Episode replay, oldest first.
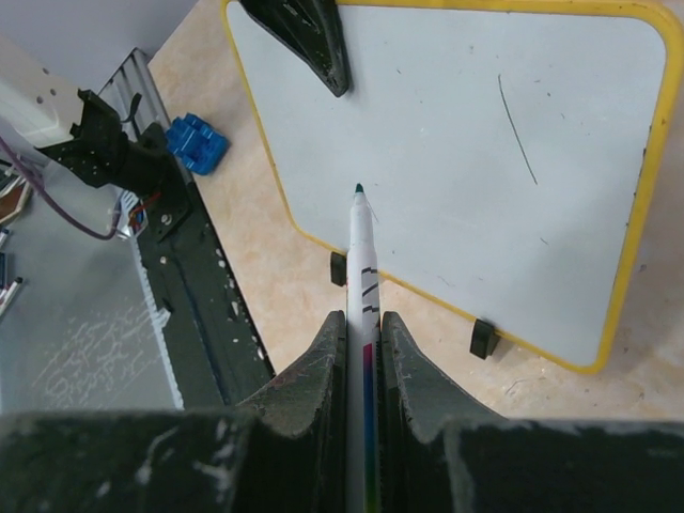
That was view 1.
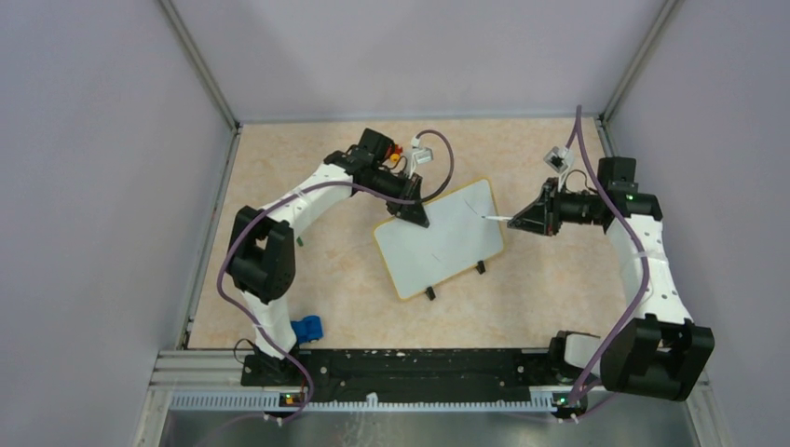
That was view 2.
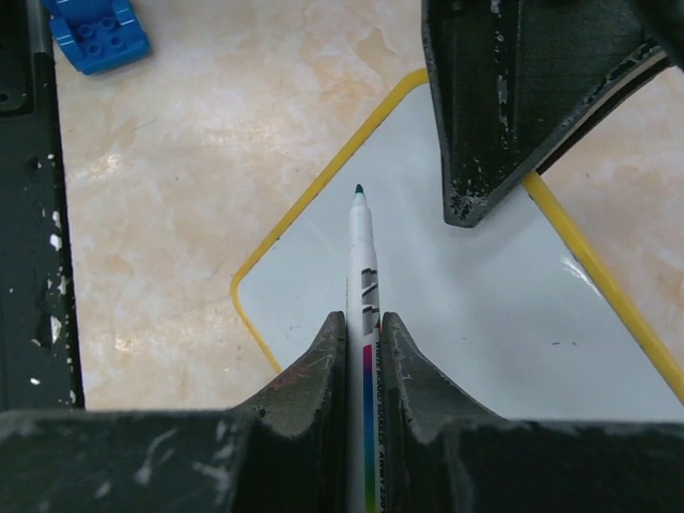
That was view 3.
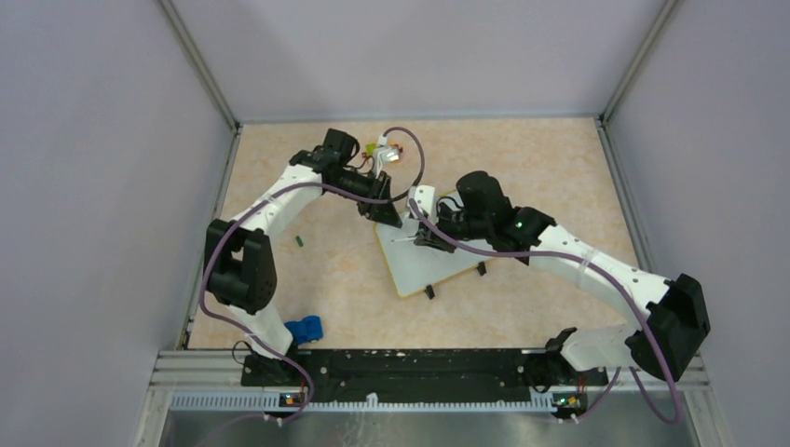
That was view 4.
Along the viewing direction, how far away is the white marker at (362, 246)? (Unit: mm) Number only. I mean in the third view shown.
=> 151
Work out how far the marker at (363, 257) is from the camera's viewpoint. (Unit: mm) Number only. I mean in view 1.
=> 147
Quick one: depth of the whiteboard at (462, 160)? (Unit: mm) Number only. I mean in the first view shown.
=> 281
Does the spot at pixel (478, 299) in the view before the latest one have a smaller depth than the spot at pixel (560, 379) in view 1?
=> Yep.
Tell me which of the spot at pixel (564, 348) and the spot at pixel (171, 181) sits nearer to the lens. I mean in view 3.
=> spot at pixel (564, 348)
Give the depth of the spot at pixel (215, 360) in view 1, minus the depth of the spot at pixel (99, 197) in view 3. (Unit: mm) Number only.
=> 154
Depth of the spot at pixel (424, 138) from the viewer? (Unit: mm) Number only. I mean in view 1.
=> 276
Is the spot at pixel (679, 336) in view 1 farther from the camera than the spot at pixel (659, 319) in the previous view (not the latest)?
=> Nope.
